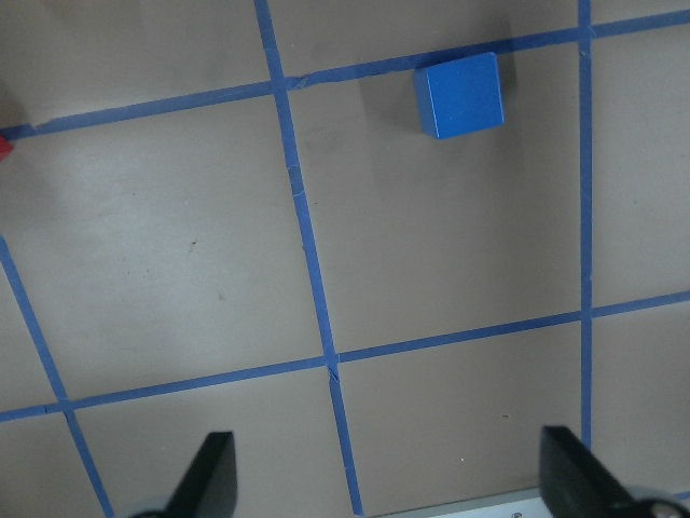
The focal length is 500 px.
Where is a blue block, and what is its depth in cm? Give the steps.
Position in the image: (458, 92)
Endpoints: (452, 61), (468, 132)
Size in pixels = sqrt((468 - 452)**2 + (132 - 61)**2) = 73 px
True size ~ 4.9 cm
Depth = focal length * true size / size in pixels = 500 * 4.9 / 73 = 33.6 cm
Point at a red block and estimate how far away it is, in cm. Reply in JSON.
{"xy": [5, 146], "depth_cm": 37.9}
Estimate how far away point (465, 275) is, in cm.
44.2
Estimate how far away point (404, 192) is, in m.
0.415
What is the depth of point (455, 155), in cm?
40.8
